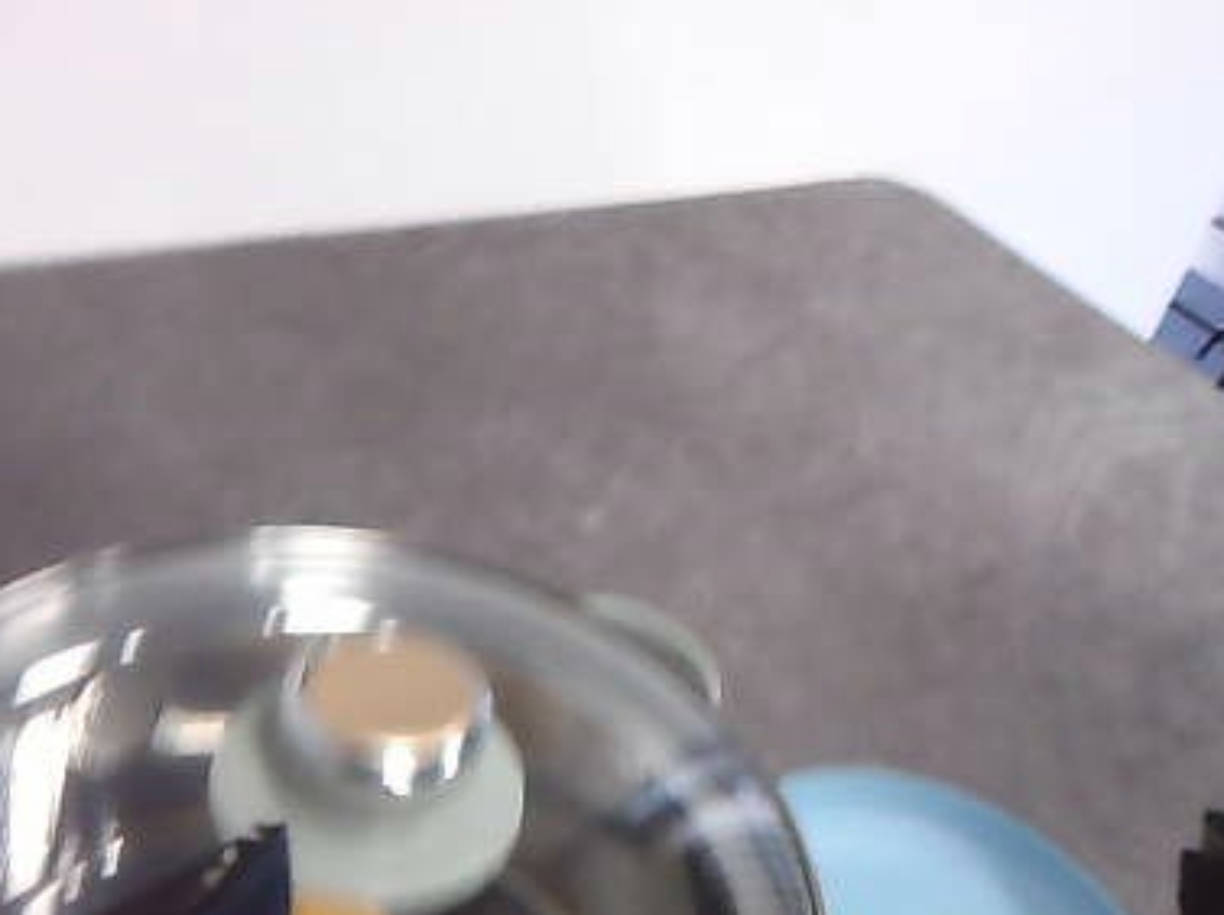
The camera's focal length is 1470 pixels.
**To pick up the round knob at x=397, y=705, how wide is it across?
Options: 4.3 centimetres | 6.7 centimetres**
4.3 centimetres

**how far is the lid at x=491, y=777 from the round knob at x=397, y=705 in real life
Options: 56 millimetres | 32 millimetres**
32 millimetres

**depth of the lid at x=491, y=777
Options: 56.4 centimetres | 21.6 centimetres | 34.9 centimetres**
34.9 centimetres

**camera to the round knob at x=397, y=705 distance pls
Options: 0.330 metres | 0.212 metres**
0.330 metres

